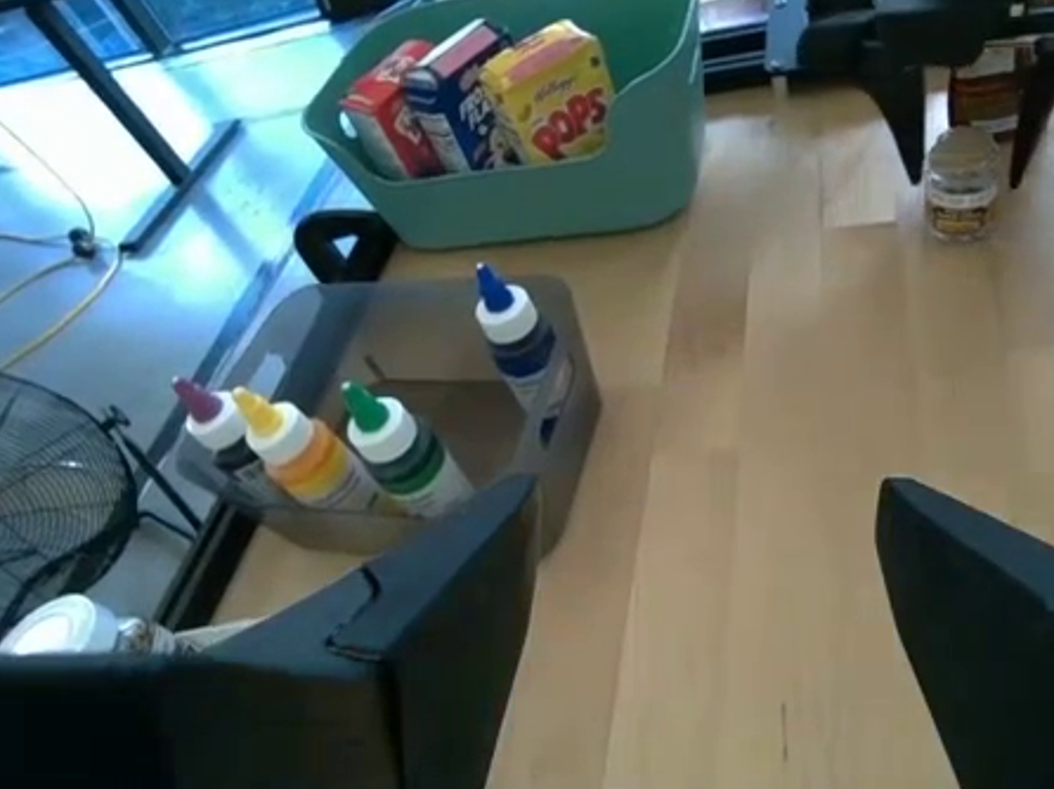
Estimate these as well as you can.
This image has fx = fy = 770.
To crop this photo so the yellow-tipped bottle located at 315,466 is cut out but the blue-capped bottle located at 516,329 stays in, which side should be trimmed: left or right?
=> Left.
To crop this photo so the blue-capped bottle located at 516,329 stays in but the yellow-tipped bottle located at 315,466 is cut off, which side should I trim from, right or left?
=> Left.
